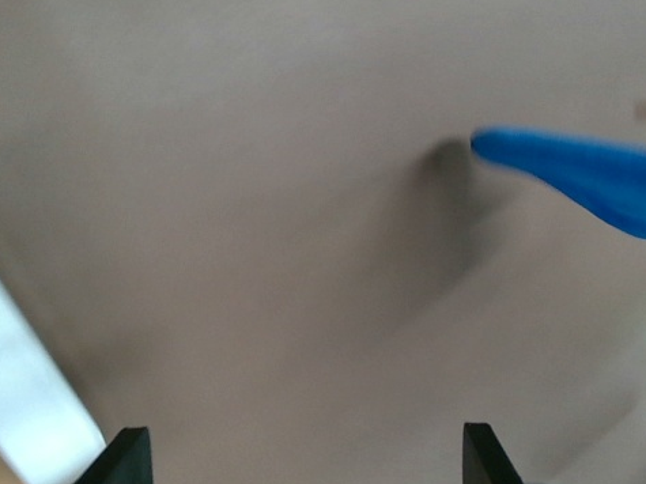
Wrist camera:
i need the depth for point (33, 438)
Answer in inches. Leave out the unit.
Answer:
14.2
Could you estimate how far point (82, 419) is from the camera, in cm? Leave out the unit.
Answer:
37.5
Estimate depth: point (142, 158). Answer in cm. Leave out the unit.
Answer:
37.1
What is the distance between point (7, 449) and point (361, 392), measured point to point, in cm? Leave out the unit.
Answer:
28.0
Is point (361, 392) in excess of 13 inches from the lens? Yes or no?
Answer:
yes
